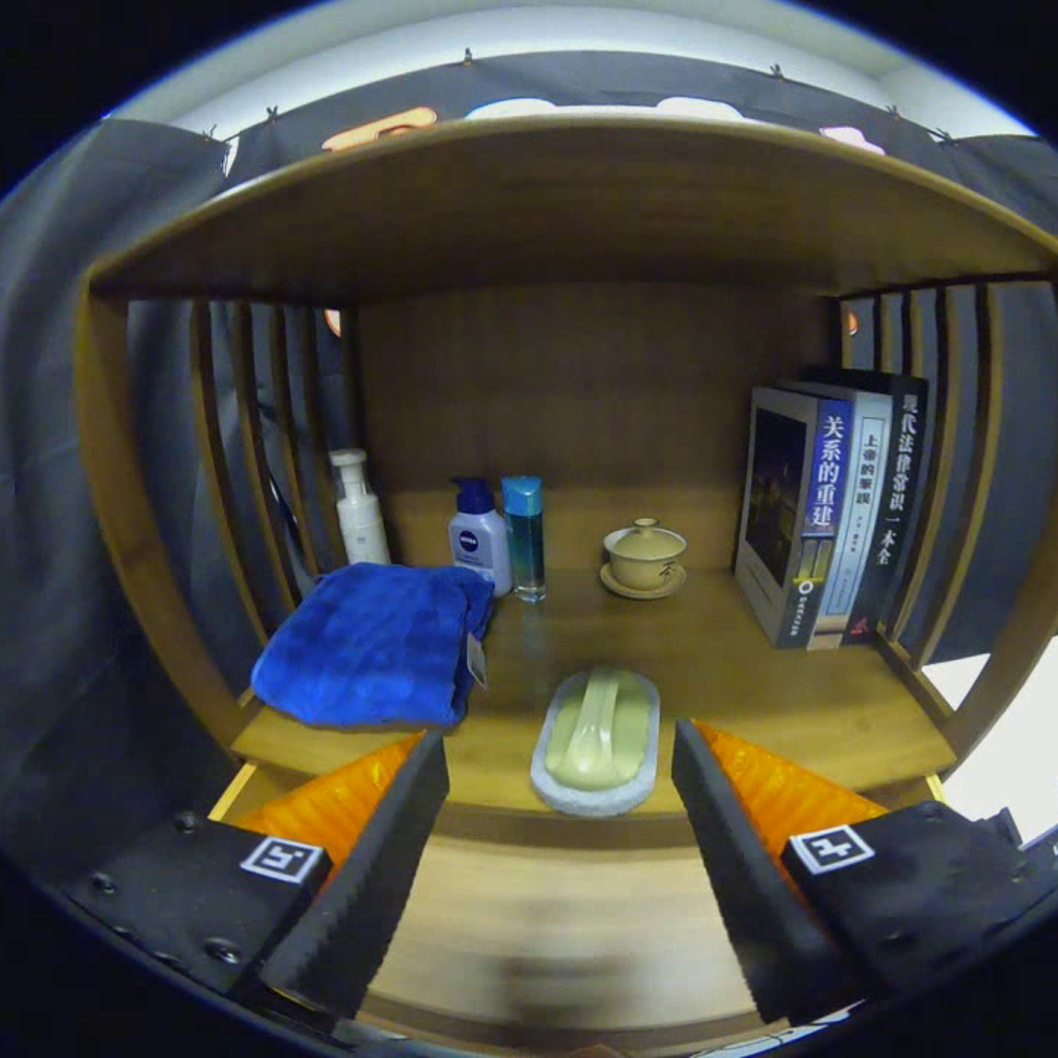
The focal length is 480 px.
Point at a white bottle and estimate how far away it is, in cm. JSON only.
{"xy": [360, 519], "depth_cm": 47.6}
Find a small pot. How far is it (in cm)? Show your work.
Position in the image: (647, 548)
Edge pixels: (612, 573), (681, 536)
Size in the image = sqrt((681 - 612)**2 + (573 - 536)**2) = 78 px
Actual size ~ 8.5 cm
Distance from the camera = focal length * actual size / size in the image = 480 * 8.5 / 78 = 52.3 cm
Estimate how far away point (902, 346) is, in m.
0.31
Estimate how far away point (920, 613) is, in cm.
32.2
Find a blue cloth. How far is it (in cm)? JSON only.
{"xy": [360, 666], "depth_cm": 33.1}
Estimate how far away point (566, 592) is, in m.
0.54
